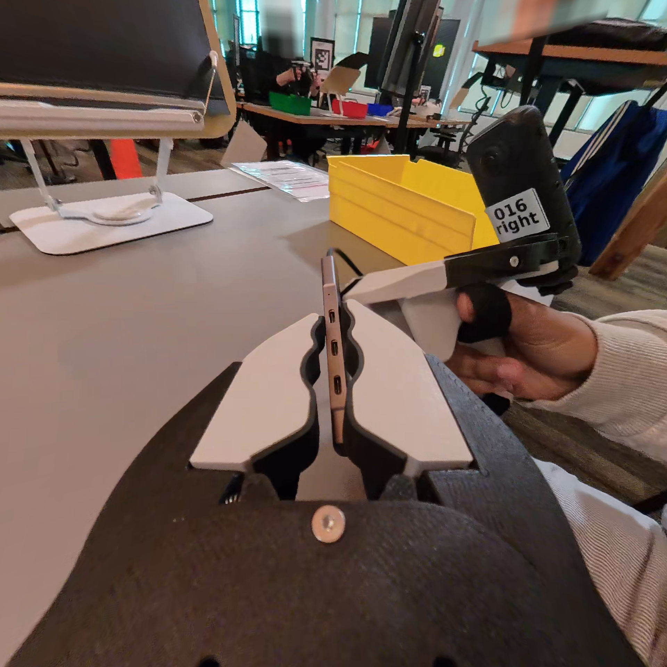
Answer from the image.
> What depth does the camera see the grey desk at pixel (144, 324) at? Reply in plain English.
Its depth is about 26.9 cm.
> Work out how far the yellow bin at pixel (400, 213) is from the camera's viewpoint. Reply in plain English.
Depth: 39.2 cm.
> What's the depth of the surface at (609, 537) in this frame? Reply in plain English.
The depth is 25.3 cm.
